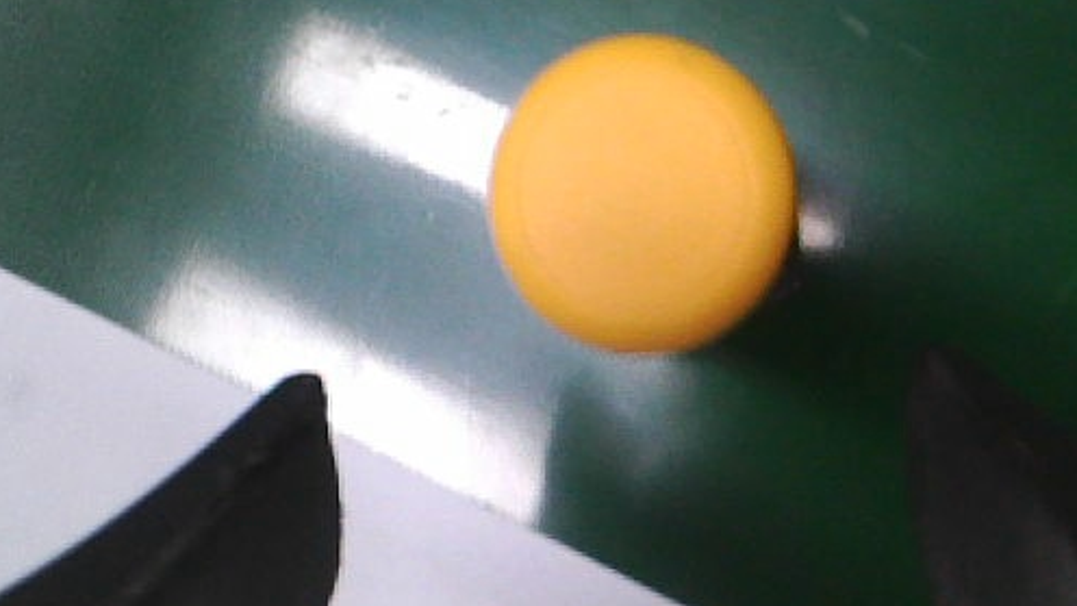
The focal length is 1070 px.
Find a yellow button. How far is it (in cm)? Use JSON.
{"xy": [643, 168], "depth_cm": 12.0}
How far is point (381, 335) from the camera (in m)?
0.208
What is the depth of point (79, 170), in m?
0.222
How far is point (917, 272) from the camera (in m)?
0.194
